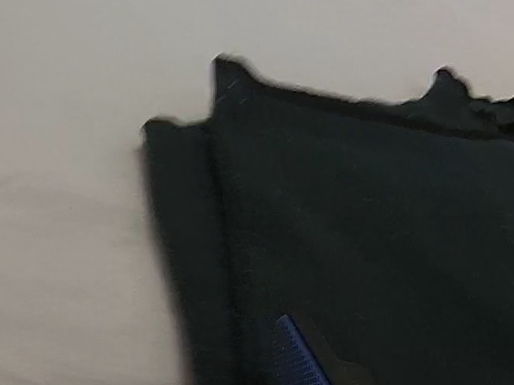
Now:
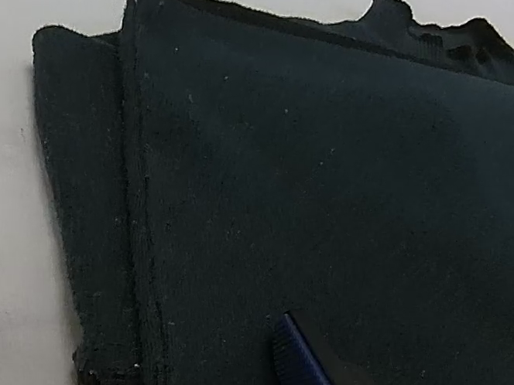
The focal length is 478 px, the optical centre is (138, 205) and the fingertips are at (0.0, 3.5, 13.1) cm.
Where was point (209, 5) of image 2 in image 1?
[285, 95]
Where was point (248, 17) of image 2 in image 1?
[321, 104]
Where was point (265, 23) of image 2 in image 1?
[336, 109]
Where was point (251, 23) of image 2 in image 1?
[323, 109]
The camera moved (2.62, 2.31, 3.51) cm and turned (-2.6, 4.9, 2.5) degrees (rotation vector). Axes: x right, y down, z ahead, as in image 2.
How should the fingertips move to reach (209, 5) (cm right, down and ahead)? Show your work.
Same point in image 1: (285, 95)
Lens distortion: too large to triangulate
Depth by eye ≈ 21.8 cm
Right of the camera ≈ 3.5 cm
Down from the camera ≈ -9.8 cm
From the fingertips = (right, down, depth) − fingertips = (3.5, -9.8, 21.8) − (0.0, 3.5, 13.1) = (3.5, -13.3, 8.7) cm
Between the fingers? no
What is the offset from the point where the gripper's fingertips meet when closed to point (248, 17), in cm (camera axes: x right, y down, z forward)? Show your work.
Same point in image 1: (321, 104)
Lens distortion: too large to triangulate
Depth by eye ≈ 21.8 cm
Right of the camera ≈ 5.4 cm
Down from the camera ≈ -9.2 cm
From the fingertips = (right, down, depth) − fingertips = (5.4, -9.2, 21.8) − (0.0, 3.5, 13.1) = (5.4, -12.7, 8.7) cm
Between the fingers? no
